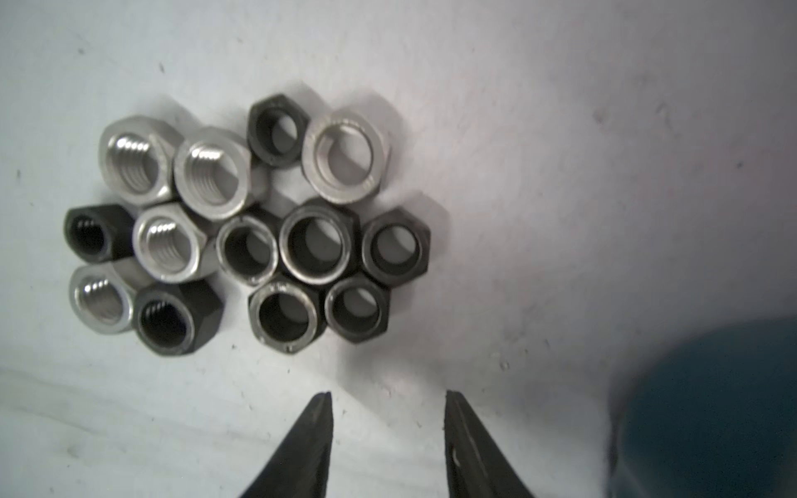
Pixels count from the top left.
To center the silver-and-black hexagonal metal nuts located at (287, 247) on the gripper's axis, what sideways and vertical motion is required? No need to be exact.
Answer: left: 1 inch, up: 2 inches
Tell me the distance between the camera and the silver-and-black hexagonal metal nuts located at (287, 247). No need to be exact.
Answer: around 3 inches
